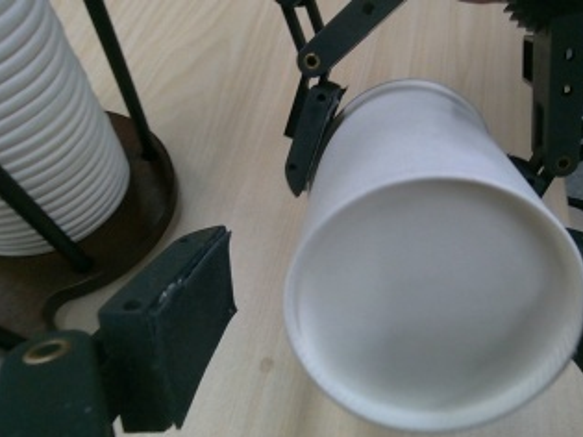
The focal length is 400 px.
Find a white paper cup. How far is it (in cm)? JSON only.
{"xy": [435, 286], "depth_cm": 7.3}
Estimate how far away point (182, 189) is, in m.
0.211
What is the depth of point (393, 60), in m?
0.291
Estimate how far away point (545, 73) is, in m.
0.119
